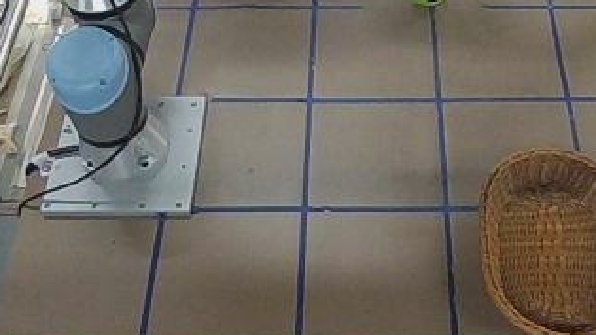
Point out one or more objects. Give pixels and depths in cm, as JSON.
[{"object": "woven wicker basket", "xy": [562, 241], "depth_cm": 112.9}]
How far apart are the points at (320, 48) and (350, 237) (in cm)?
43.2
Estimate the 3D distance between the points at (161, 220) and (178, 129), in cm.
18.1
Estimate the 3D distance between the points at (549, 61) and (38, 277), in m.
0.992
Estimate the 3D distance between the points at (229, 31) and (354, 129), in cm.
35.3
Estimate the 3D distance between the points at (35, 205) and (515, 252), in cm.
81.1
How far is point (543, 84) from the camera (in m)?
1.316
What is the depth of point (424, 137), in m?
1.260
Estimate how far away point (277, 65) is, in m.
1.348
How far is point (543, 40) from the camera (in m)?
1.377
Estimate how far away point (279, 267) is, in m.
1.128
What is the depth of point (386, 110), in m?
1.291
